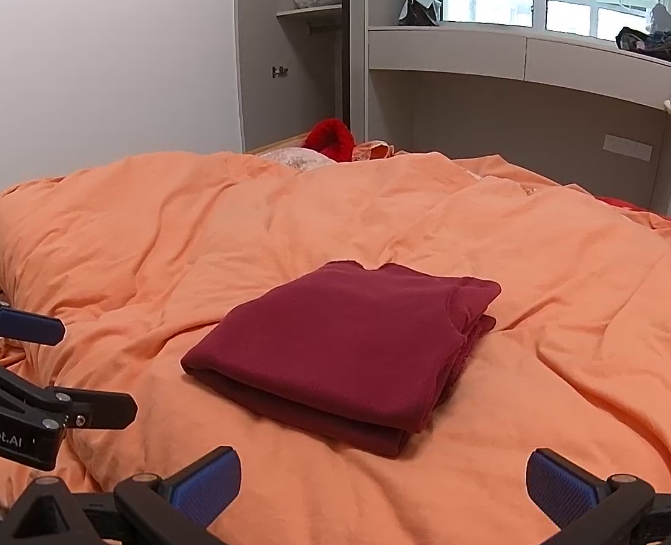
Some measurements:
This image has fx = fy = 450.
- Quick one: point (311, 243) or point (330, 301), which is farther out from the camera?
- point (311, 243)
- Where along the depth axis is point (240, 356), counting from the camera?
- 33.8 cm
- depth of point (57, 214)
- 63.2 cm
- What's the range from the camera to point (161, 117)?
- 173.9 cm
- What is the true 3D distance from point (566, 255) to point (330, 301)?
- 36.3 cm
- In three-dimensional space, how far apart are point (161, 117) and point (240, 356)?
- 172.0 cm
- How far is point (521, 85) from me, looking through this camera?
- 203.8 cm
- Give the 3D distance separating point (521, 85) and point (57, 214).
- 215.3 cm
